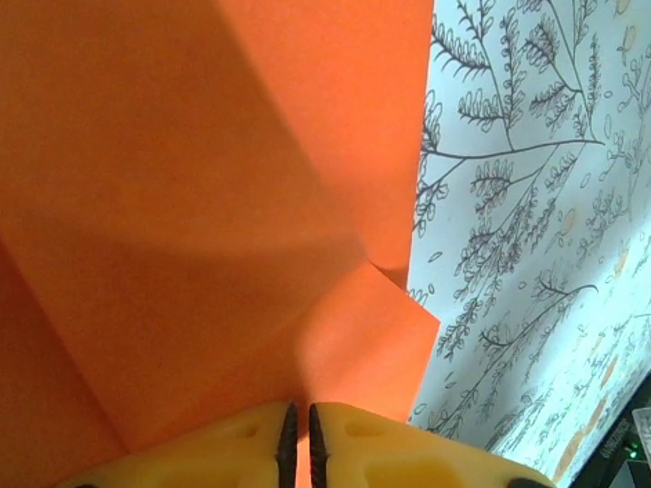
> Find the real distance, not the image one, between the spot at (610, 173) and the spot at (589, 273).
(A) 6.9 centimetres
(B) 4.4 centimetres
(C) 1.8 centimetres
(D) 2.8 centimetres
B
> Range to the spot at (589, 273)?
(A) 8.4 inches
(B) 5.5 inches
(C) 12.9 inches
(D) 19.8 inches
A
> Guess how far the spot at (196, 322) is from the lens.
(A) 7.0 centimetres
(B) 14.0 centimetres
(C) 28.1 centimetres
A
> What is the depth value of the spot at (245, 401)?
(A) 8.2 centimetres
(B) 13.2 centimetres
A
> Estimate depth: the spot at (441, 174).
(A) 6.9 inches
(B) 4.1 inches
B
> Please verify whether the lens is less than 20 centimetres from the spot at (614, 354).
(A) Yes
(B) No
B
